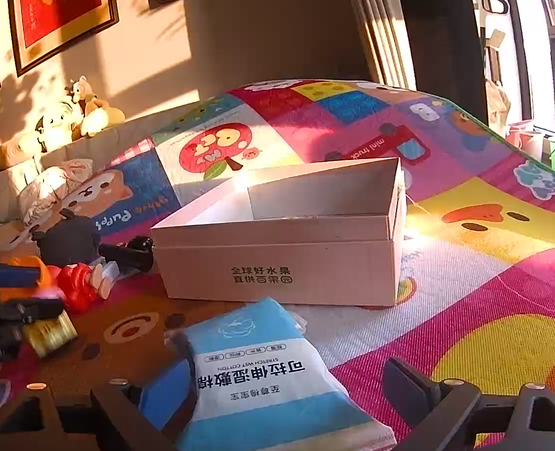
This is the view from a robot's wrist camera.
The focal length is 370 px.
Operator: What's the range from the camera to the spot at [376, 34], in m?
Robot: About 0.96 meters.
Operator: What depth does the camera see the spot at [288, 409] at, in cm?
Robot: About 13 centimeters.
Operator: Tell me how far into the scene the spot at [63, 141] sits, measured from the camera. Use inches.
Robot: About 59 inches.
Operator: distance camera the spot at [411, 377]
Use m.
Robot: About 0.10 meters.
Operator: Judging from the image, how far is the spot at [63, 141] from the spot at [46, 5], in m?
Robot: About 0.81 meters.
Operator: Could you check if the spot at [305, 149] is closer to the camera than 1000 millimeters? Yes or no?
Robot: Yes.
